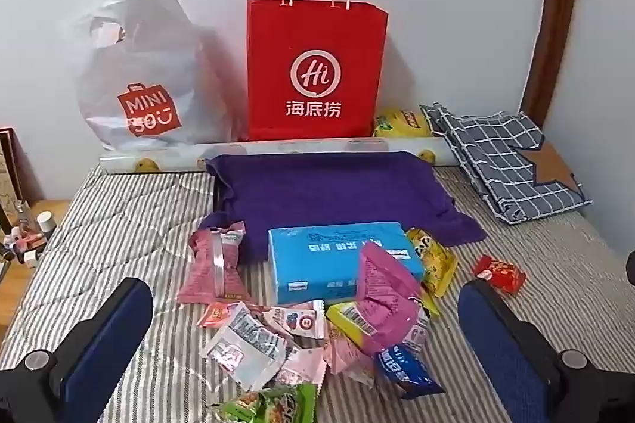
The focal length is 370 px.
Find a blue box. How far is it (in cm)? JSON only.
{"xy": [313, 258], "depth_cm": 36.0}
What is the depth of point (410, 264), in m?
0.363
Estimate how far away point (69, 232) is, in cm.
44.5
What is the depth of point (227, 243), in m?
0.375
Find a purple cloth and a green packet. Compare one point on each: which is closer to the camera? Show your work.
Purple cloth: at (297, 189), depth ≈ 56.6 cm
Green packet: at (274, 417), depth ≈ 23.2 cm
Comparison: 23.2 < 56.6
Answer: green packet
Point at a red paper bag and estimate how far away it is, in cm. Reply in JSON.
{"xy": [313, 54], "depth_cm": 58.3}
